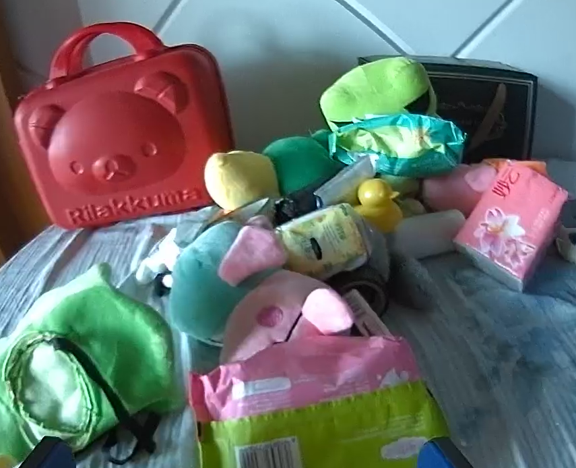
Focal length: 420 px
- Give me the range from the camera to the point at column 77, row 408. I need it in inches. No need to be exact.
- about 10 in
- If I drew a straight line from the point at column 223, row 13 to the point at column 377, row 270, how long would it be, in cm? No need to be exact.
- about 53 cm
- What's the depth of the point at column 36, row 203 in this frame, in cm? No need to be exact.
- about 69 cm
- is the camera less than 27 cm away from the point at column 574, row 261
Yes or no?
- no
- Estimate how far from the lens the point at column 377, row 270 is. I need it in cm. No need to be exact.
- about 36 cm
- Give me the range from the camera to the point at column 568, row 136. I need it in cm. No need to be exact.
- about 72 cm
